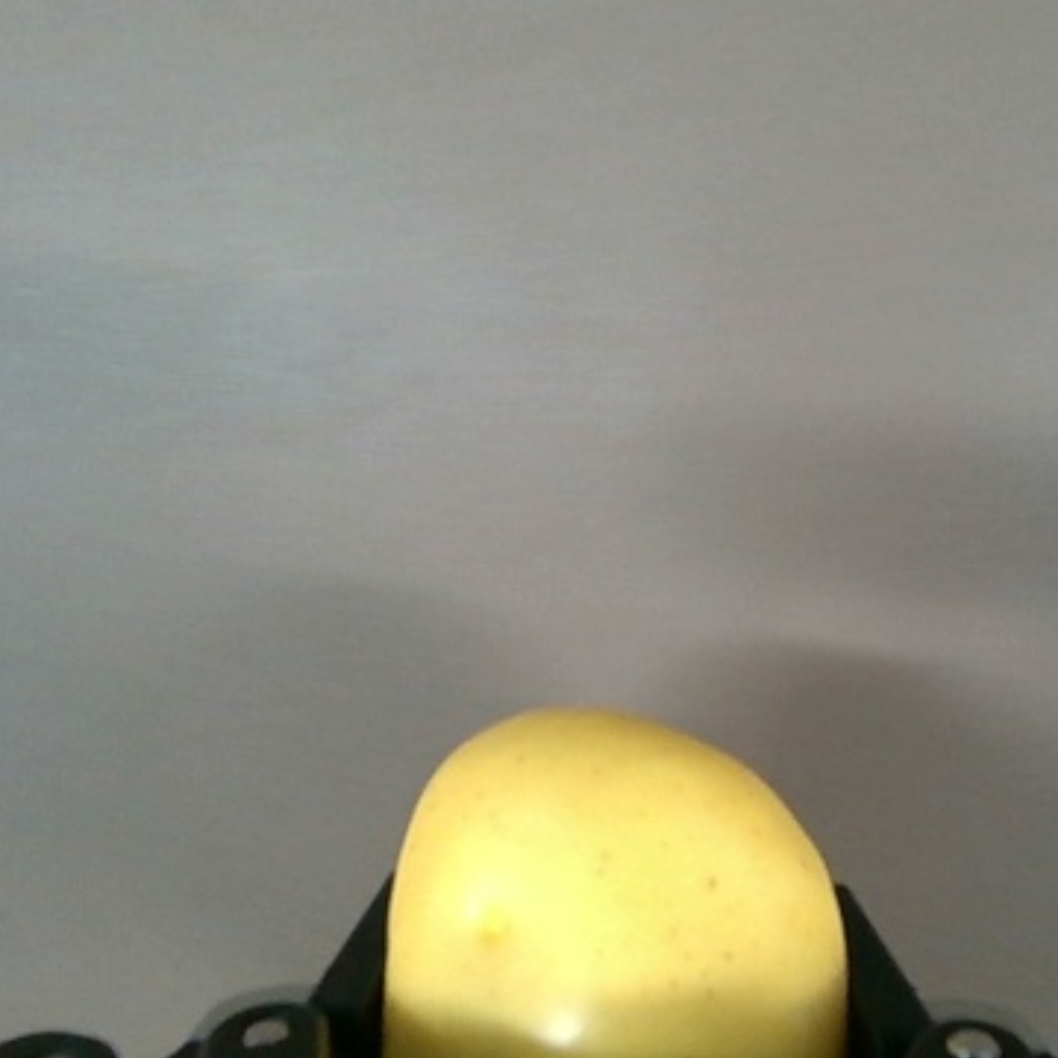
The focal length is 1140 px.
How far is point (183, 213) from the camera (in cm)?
21.4
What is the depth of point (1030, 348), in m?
0.206
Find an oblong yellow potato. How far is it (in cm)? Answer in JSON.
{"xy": [612, 1018], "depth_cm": 11.5}
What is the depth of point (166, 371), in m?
0.217
